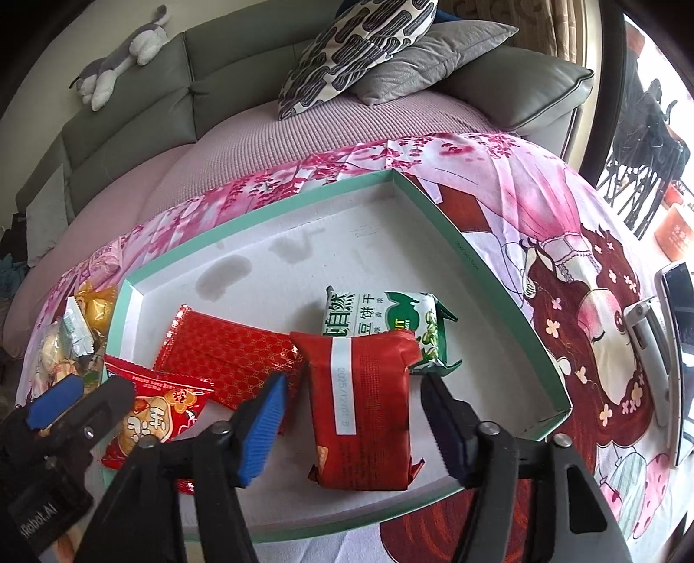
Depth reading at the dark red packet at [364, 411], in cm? That's 10.1 cm.
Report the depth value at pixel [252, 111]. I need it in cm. Looks like 56.7 cm.
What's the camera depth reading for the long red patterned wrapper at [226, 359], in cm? Maybe 15.4 cm.
